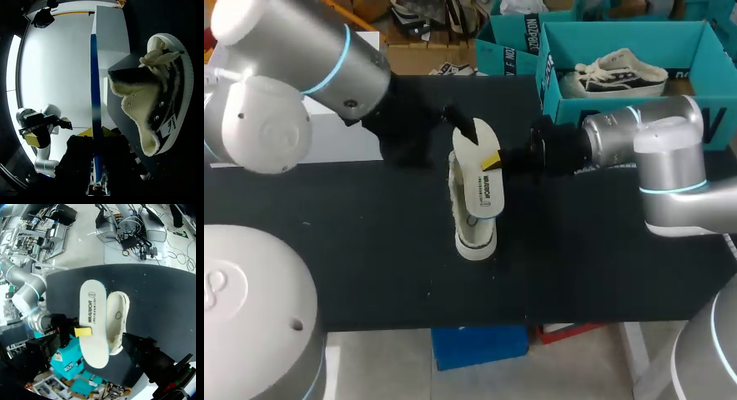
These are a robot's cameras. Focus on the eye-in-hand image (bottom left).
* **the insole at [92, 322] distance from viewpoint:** 19.2 cm
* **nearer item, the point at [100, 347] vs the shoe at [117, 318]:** The point at [100, 347]
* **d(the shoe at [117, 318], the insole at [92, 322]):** 15.9 cm
